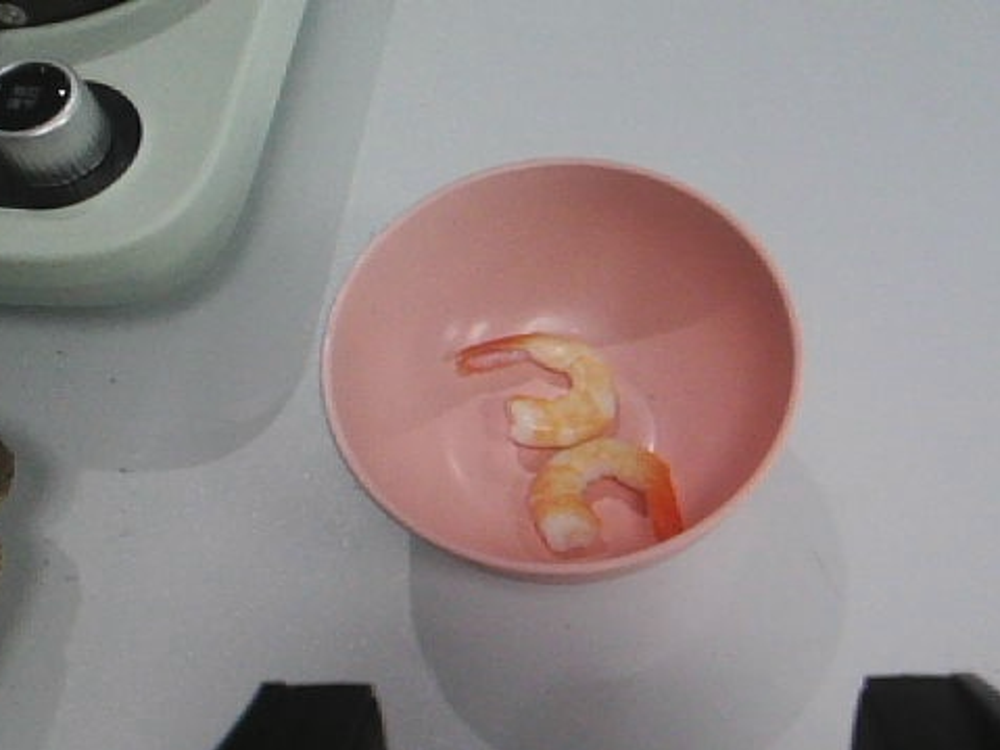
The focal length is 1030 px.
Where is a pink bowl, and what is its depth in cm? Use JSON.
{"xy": [610, 255], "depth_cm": 33.2}
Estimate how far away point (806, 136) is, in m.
0.396
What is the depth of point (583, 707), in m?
0.307
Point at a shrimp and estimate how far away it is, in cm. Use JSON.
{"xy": [564, 418], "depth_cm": 33.2}
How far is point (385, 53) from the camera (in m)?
0.415
